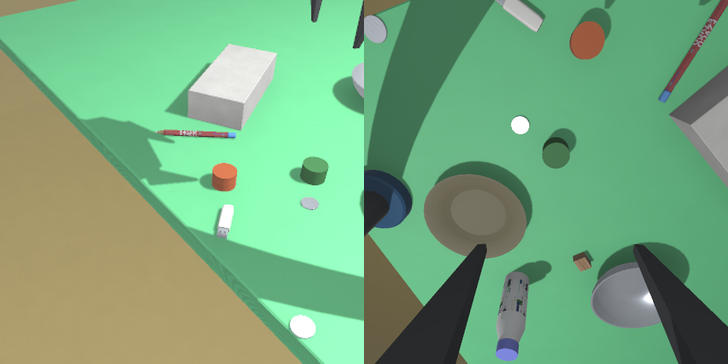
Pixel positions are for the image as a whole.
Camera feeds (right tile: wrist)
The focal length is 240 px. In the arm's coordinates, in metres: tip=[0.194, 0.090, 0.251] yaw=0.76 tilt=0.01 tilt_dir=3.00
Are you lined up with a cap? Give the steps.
Cap: pixel (556, 152)
Going straight down, the gripper lands at: (552, 130)
Error right in the picture ≈ 0.005 m
Error up in the picture ≈ -0.020 m
Picture right, in the arm's axes = (cos(yaw), sin(yaw)) = (cos(0.76), sin(0.76)) = (0.725, 0.689)
Picture up, in the arm's axes = (-sin(yaw), cos(yaw)) = (-0.689, 0.725)
Move = error right × picture right + error up × picture up = 0.005 × (0.725, 0.689) + (-0.020) × (-0.689, 0.725) = (0.017, -0.011) m
Goal = tip + move = (0.194, 0.090) + (0.017, -0.011) = (0.211, 0.079) m
Distance to move = √(0.017² + (-0.011)²) = 0.02025 m
Lined up (within 0.02 m)? 0.02025 ≥ 0.02, so no
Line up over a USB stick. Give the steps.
USB stick: pixel (522, 13)
Going straight down, the gripper lands at: (552, 130)
Error right in the picture ≈ -0.030 m
Error up in the picture ≈ 0.122 m
Picture right, in the arm's axes = (cos(yaw), sin(yaw)) = (cos(0.76), sin(0.76)) = (0.725, 0.689)
Picture up, in the arm's axes = (-sin(yaw), cos(yaw)) = (-0.689, 0.725)
Move = error right × picture right + error up × picture up = -0.030 × (0.725, 0.689) + 0.122 × (-0.689, 0.725) = (-0.106, 0.068) m
Goal = tip + move = (0.194, 0.090) + (-0.106, 0.068) = (0.088, 0.158) m
Distance to move = √((-0.106)² + 0.068²) = 0.126 m
Lined up before moving (within 0.02 m)? 0.126 ≥ 0.02, so no
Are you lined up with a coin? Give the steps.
Coin: pixel (520, 124)
Going straight down, the gripper lands at: (552, 130)
Error right in the picture ≈ -0.039 m
Error up in the picture ≈ 0.010 m
Picture right, in the arm's axes = (cos(yaw), sin(yaw)) = (cos(0.76), sin(0.76)) = (0.725, 0.689)
Picture up, in the arm's axes = (-sin(yaw), cos(yaw)) = (-0.689, 0.725)
Move = error right × picture right + error up × picture up = -0.039 × (0.725, 0.689) + 0.010 × (-0.689, 0.725) = (-0.035, -0.020) m
Goal = tip + move = (0.194, 0.090) + (-0.035, -0.020) = (0.159, 0.070) m
Distance to move = √((-0.035)² + (-0.020)²) = 0.040 m
Lined up (within 0.02 m)? 0.040 ≥ 0.02, so no
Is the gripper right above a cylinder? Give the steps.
Cylinder: pixel (587, 40)
Going straight down, the gripper lands at: (552, 130)
Error right in the picture ≈ 0.034 m
Error up in the picture ≈ 0.096 m
Picture right, in the arm's axes = (cos(yaw), sin(yaw)) = (cos(0.76), sin(0.76)) = (0.725, 0.689)
Picture up, in the arm's axes = (-sin(yaw), cos(yaw)) = (-0.689, 0.725)
Move = error right × picture right + error up × picture up = 0.034 × (0.725, 0.689) + 0.096 × (-0.689, 0.725) = (-0.041, 0.093) m
Goal = tip + move = (0.194, 0.090) + (-0.041, 0.093) = (0.153, 0.183) m
Distance to move = √((-0.041)² + 0.093²) = 0.102 m
Lined up (within 0.02 m)? 0.102 ≥ 0.02, so no
